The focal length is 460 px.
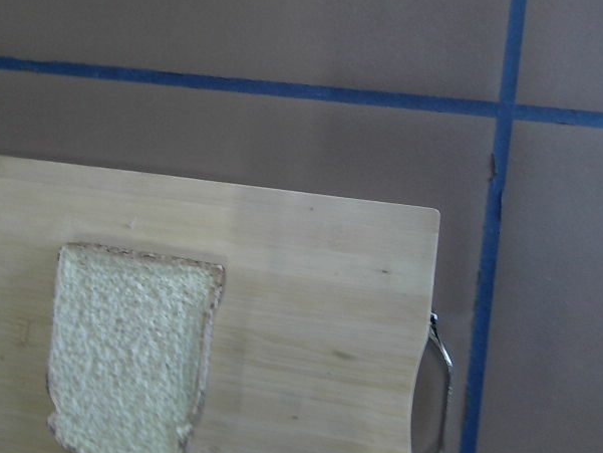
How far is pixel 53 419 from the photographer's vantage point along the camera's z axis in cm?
30.7

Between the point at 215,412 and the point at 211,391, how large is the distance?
1.3 cm

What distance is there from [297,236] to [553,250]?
0.164m

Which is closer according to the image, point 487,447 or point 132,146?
point 487,447

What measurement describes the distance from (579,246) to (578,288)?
27 millimetres

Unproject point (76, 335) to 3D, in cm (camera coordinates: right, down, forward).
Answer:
(-15.0, 7.3, 30.7)

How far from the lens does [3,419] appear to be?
312mm

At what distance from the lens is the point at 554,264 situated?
29.8 centimetres

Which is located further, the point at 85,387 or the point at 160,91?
the point at 160,91

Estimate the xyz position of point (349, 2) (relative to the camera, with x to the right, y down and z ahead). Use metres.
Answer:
(0.033, -0.155, 0.319)

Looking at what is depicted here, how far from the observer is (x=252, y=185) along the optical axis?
319 millimetres

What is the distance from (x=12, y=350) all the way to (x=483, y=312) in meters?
0.316

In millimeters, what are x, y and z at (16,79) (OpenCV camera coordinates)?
(-215, -111, 343)

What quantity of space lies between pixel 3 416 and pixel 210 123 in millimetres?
245

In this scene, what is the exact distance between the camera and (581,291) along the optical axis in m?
0.295

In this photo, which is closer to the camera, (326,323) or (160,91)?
(326,323)

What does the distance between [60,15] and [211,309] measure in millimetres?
249

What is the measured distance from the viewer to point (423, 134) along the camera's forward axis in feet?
1.017

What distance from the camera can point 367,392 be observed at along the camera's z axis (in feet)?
0.958

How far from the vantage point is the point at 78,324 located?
0.307 m

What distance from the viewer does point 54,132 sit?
33.7 cm
